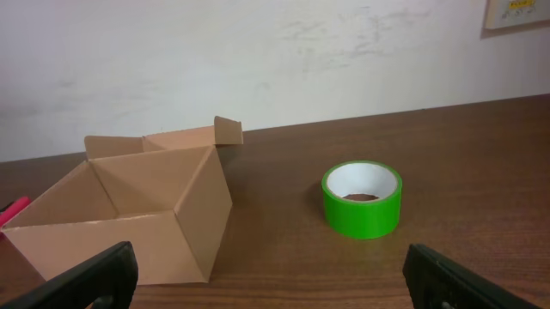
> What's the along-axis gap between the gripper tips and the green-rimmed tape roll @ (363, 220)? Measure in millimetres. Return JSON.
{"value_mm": 171}
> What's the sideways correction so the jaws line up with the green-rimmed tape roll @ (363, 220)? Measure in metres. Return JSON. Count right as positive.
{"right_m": 0.097}
